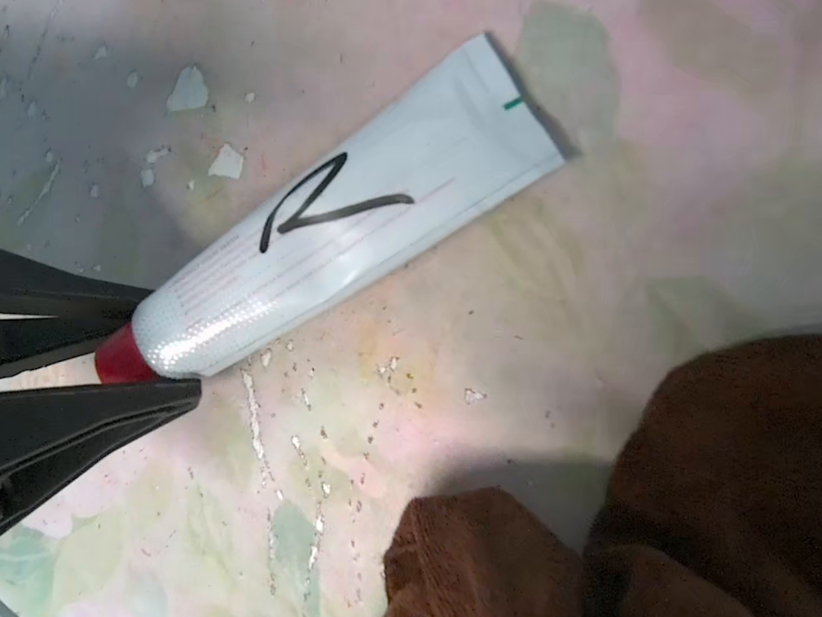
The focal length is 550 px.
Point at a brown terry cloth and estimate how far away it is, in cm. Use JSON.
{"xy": [477, 570], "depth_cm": 14.1}
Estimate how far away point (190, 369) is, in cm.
19.5
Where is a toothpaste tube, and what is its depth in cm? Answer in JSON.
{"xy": [455, 146], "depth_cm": 17.9}
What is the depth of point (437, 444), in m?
0.188
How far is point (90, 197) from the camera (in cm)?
25.4
